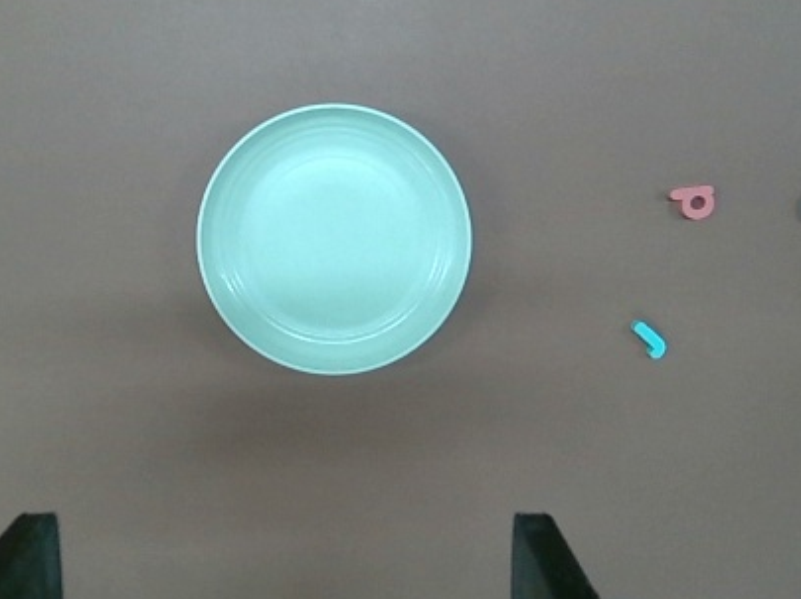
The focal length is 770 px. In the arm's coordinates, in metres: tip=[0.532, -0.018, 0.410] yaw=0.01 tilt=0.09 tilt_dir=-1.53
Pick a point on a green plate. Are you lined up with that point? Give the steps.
Green plate: at (333, 216)
Going straight down, the gripper lands at: (320, 223)
Offset right in the image ≈ 0.009 m
Offset up in the image ≈ 0.006 m
Image right, in the arm's axes = (cos(yaw), sin(yaw)) = (cos(0.01), sin(0.01)) = (1.000, 0.010)
Image up, in the arm's axes = (-sin(yaw), cos(yaw)) = (-0.010, 1.000)
Move = offset right × image right + offset up × image up = 0.009 × (1.000, 0.010) + 0.006 × (-0.010, 1.000) = (0.009, 0.006) m
New position = tip + move = (0.532, -0.018) + (0.009, 0.006) = (0.541, -0.012) m
Length of the move = √(0.009² + 0.006²) = 0.011 m
Lined up (within 0.02 m)? 0.011 < 0.02, so yes
